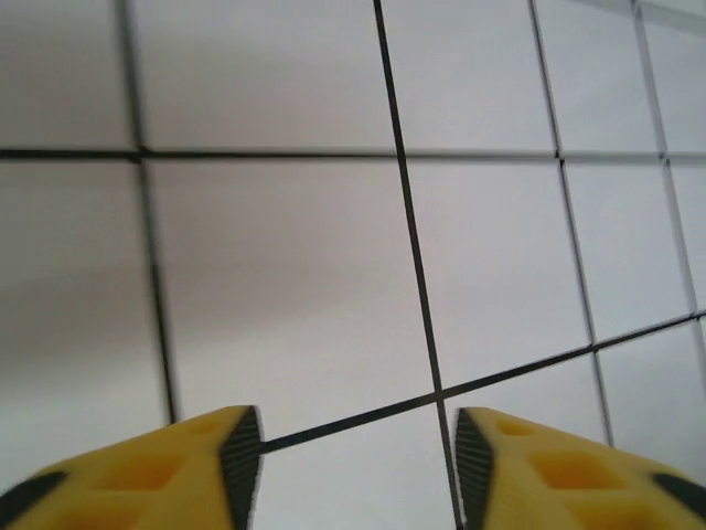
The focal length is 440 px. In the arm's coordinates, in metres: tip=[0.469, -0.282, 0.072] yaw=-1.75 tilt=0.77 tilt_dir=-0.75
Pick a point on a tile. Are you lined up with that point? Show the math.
Tile: at (461, 54)
Spot straight below the gripper: (271, 394)
Error right in the image ≈ 0.085 m
Error up in the image ≈ 0.152 m
Image right, in the arm's axes = (cos(yaw), sin(yaw)) = (cos(-1.75), sin(-1.75)) = (-0.178, -0.984)
Image up, in the arm's axes = (-sin(yaw), cos(yaw)) = (0.984, -0.178)
Move = error right * image right + error up * image up = 0.085 * (-0.178, -0.984) + 0.152 * (0.984, -0.178) = (0.134, -0.111) m
Target = tip + move = (0.469, -0.282) + (0.134, -0.111) = (0.603, -0.393) m
Length of the move = sqrt(0.134^2 + (-0.111)^2) = 0.174 m
Lined up (within 0.02 m)? 0.174 >= 0.02, so no
